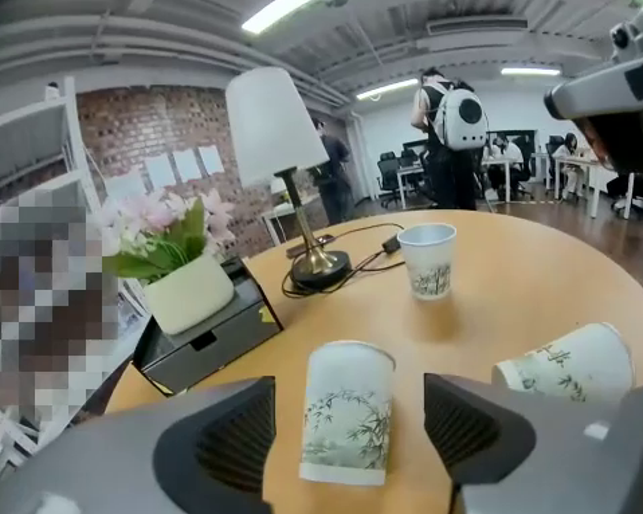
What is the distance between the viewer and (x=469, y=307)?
201 mm

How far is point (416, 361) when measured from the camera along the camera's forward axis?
0.167 m

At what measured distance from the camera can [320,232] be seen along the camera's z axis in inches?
29.73

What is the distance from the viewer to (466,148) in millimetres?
1113

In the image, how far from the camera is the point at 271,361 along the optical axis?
0.760ft

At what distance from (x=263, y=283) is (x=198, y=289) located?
0.222m

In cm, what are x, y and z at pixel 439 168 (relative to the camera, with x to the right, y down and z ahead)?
(90.1, -72.0, 137.1)

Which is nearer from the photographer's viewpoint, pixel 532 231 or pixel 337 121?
pixel 532 231

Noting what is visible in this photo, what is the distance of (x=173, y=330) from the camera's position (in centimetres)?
23.4

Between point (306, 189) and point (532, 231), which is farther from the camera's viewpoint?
point (306, 189)

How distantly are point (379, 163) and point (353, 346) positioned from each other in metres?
4.779

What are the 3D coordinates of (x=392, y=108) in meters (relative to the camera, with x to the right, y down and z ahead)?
(1.513, -3.461, 3.939)

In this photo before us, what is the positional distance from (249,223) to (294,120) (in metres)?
2.105

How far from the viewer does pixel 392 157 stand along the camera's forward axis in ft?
13.650

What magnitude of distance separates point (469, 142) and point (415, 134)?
3.776 metres

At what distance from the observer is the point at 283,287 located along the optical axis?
0.405 metres

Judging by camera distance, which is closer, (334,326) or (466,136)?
(334,326)
